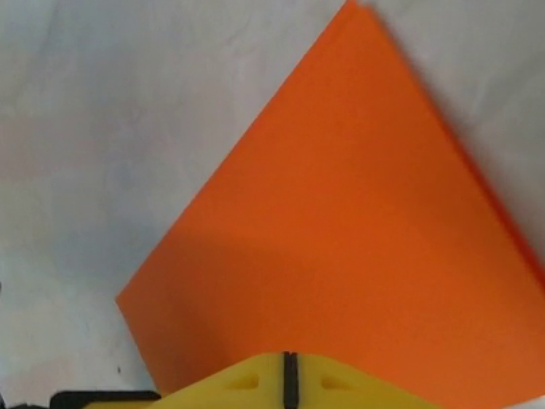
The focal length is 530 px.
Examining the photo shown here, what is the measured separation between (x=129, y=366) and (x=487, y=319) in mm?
195

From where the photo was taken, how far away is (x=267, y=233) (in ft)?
0.550

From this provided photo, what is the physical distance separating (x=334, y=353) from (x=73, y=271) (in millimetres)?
185

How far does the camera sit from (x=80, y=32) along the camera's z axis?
22.9 centimetres

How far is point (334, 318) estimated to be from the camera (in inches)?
6.05

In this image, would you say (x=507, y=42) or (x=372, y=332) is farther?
(x=372, y=332)

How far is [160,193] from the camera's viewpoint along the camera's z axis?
208 mm

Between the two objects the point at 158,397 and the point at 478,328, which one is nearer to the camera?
the point at 478,328

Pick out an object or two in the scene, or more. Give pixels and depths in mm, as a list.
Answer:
- paper [372, 210]: 135 mm

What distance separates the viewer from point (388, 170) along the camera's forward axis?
129 mm

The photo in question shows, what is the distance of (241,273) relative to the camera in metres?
0.181

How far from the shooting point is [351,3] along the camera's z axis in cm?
12.5

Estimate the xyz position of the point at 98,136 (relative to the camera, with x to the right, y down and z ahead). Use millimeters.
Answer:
(-77, -30, 236)

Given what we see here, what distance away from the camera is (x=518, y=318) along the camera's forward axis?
11.3 centimetres

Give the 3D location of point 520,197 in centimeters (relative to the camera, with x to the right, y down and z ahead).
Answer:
(5.1, -0.2, 10.7)

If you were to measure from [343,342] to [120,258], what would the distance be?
0.131 meters

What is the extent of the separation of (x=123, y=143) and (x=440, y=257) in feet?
0.480

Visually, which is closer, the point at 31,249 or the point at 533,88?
the point at 533,88
